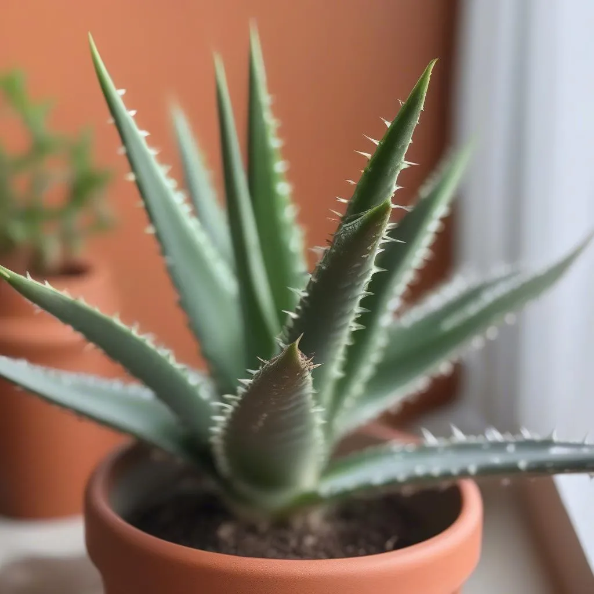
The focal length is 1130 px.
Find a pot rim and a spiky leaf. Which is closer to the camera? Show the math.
Pot rim: at (272, 567), depth: about 37.4 cm
Spiky leaf: at (183, 248), depth: about 42.5 cm
Compare the depths: 37.4 < 42.5
Answer: pot rim
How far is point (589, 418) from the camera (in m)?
0.487
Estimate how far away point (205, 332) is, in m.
0.430
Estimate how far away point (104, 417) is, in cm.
41.2
